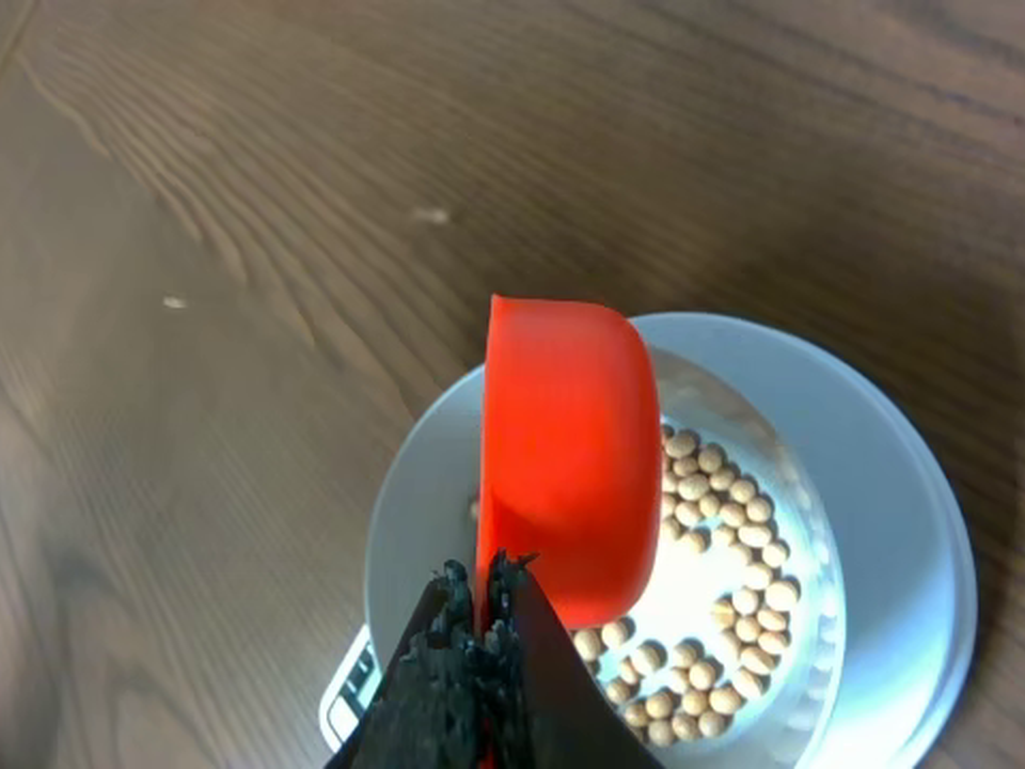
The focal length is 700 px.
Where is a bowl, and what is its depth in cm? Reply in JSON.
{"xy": [421, 535], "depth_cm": 20.5}
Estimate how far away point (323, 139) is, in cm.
38.2
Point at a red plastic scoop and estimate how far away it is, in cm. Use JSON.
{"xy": [569, 413], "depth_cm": 11.2}
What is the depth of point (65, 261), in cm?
51.3
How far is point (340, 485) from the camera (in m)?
0.318
